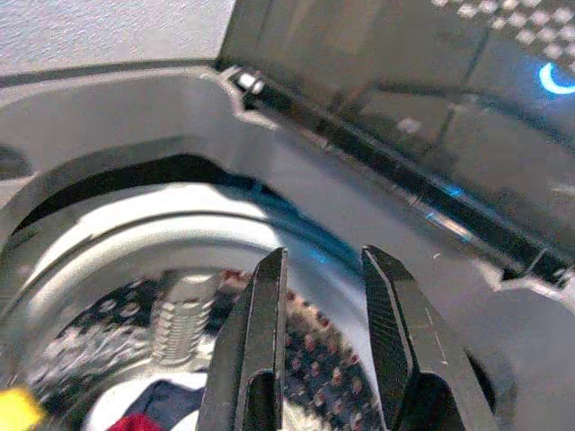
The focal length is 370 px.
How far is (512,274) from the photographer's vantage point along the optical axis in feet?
0.951

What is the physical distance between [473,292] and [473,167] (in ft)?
0.345

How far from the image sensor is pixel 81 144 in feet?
0.874

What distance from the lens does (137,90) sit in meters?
0.298

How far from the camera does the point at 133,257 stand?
0.363 m

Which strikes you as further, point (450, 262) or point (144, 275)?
point (144, 275)

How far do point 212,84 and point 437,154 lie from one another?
20.9cm

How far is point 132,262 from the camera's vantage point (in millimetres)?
366

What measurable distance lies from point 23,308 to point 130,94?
0.630 feet

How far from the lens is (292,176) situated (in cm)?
36.9

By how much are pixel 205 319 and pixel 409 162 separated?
31.6cm

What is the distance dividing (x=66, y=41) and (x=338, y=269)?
0.330 metres

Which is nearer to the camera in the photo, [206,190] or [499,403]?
[499,403]

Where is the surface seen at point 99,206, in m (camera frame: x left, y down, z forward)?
(0.175, -0.004, 0.337)

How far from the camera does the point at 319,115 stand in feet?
1.112

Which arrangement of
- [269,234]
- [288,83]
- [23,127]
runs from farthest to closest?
1. [269,234]
2. [288,83]
3. [23,127]

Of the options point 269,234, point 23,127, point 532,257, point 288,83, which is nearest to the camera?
point 23,127

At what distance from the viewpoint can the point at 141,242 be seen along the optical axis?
362mm

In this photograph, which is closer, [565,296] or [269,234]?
[565,296]

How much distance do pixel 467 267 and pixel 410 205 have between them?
70 mm

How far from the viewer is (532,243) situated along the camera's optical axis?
277mm

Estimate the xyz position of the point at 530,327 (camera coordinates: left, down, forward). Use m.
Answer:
(-0.188, 0.090, 0.280)

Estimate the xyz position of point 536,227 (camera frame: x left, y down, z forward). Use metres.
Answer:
(-0.193, 0.013, 0.280)
